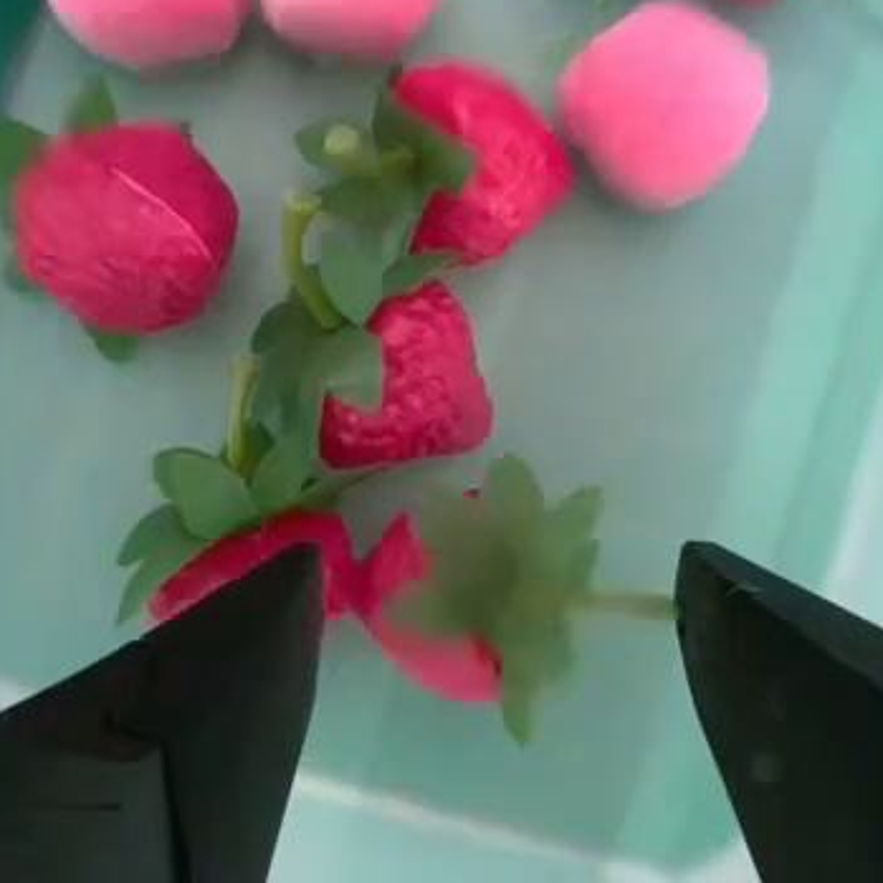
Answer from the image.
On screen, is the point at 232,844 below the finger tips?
Yes.
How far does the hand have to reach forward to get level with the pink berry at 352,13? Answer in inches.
That'd be 1.5 in.
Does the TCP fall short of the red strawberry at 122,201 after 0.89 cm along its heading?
Yes.
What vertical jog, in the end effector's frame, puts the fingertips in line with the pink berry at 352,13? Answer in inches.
Move 2.9 in up.
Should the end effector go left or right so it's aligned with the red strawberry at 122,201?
Left, no doubt.
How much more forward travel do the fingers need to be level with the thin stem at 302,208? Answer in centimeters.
Close to 1.9 cm.
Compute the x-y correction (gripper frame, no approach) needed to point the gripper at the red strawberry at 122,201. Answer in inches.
Move 2.1 in left and 1.9 in up.
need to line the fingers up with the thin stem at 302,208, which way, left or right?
The thin stem at 302,208? left.
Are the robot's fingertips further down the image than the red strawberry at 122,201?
Yes.
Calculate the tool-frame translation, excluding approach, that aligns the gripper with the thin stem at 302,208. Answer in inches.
Go 1.1 in left and 1.8 in up.
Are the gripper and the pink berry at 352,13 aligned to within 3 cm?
No.
